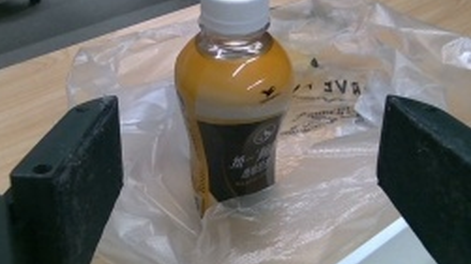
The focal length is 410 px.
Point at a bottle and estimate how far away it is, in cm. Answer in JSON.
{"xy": [233, 75], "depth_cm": 17.9}
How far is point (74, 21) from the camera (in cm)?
166.1
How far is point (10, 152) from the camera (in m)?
0.327
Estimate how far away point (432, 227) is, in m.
0.082
